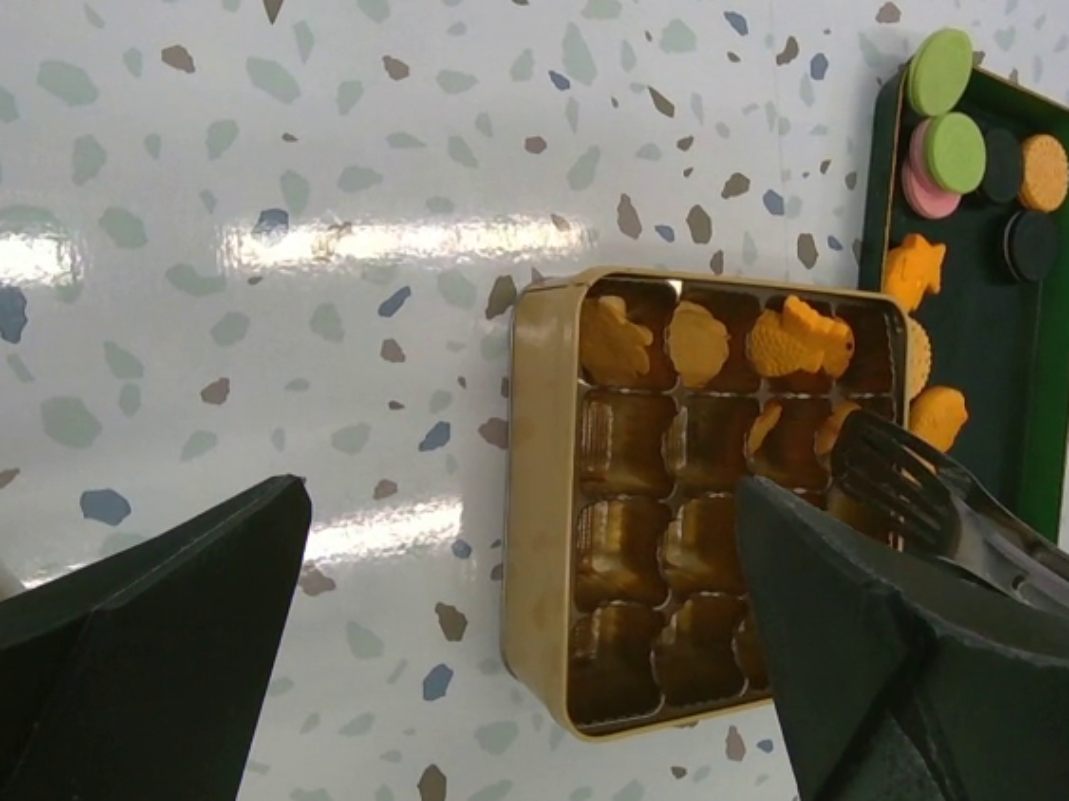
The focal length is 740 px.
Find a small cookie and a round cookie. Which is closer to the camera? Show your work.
Small cookie: at (695, 338), depth ≈ 31.7 cm
Round cookie: at (1047, 164), depth ≈ 45.5 cm
Comparison: 31.7 < 45.5
Closer: small cookie
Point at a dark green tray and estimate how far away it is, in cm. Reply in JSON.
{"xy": [1005, 335], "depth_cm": 46.8}
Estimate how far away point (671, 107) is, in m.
0.353
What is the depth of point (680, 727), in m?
0.365
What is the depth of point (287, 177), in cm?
27.7
